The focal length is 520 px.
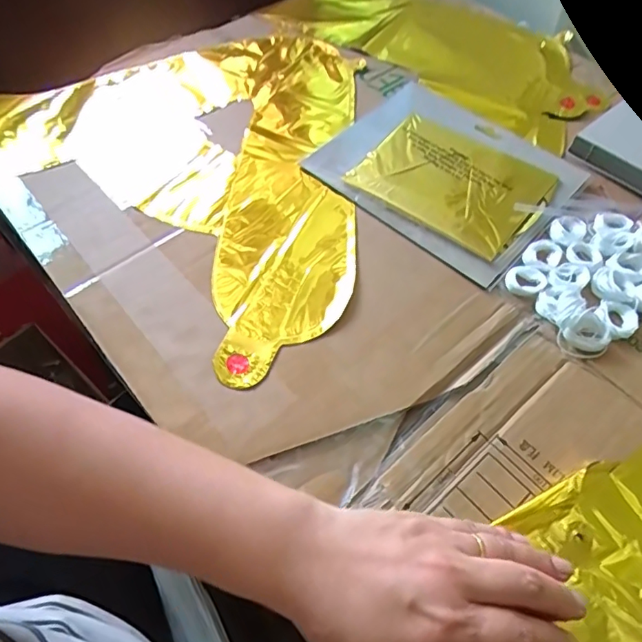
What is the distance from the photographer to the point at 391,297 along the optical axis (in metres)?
0.389

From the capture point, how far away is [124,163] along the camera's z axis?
1.819ft

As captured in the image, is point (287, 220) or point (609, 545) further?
point (287, 220)

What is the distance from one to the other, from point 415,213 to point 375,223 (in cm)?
3.4

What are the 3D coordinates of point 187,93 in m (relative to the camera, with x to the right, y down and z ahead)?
(-0.150, -0.254, 0.586)

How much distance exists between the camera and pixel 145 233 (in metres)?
0.420

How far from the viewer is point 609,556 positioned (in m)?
0.294

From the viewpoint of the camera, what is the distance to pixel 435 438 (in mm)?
334

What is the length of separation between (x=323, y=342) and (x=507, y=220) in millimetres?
189

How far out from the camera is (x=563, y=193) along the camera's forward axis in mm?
450

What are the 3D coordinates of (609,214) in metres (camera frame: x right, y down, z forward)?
(0.240, -0.088, 0.436)

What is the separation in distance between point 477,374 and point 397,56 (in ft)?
1.316

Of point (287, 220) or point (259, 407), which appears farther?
point (287, 220)

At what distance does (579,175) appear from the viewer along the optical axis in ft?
1.540

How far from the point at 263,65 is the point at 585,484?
0.519 m

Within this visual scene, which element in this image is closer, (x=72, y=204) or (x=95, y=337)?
(x=95, y=337)

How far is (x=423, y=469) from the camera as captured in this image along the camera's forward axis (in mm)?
324

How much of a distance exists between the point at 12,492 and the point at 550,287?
0.359 metres

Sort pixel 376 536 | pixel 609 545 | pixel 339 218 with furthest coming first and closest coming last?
pixel 339 218
pixel 609 545
pixel 376 536

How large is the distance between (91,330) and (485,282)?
294mm

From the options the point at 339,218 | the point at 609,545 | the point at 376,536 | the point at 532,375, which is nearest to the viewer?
the point at 376,536

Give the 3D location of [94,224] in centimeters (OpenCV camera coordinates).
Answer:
(-18.8, -8.0, 43.5)

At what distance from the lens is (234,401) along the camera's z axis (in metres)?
0.343
